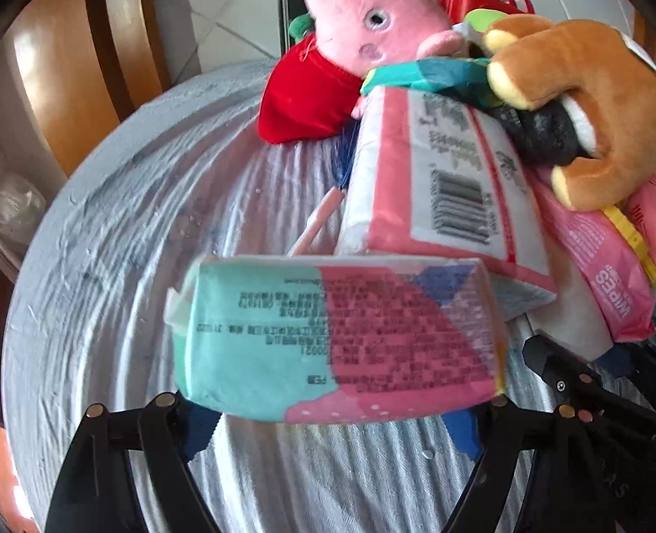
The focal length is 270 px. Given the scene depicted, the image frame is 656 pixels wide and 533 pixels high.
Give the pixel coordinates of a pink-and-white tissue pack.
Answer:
(438, 182)

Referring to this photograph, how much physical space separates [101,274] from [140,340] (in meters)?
0.08

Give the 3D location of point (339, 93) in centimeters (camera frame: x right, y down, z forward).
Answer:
(0.9, -13.7, 18.1)

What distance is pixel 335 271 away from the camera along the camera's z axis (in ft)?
0.21

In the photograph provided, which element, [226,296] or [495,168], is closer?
[226,296]

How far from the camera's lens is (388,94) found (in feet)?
0.39

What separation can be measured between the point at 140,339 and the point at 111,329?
0.097 feet

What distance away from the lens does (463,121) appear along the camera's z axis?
0.11 metres

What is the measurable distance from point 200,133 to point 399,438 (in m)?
0.33

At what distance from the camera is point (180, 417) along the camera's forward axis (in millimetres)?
64

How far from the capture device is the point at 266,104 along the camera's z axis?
209mm

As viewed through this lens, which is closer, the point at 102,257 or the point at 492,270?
the point at 492,270

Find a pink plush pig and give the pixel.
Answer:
(374,21)

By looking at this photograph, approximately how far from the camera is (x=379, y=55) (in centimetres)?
13.9

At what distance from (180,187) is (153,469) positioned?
21.6 cm

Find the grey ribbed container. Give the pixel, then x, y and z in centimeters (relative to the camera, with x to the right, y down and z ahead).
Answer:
[110, 249], at (-17.7, -1.5, 16.6)

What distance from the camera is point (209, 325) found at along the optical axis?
0.193ft

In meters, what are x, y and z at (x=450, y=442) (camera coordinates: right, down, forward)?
(0.060, 0.085, 0.100)

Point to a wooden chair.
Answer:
(66, 65)

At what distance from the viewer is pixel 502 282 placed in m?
0.08

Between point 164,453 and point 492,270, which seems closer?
point 164,453
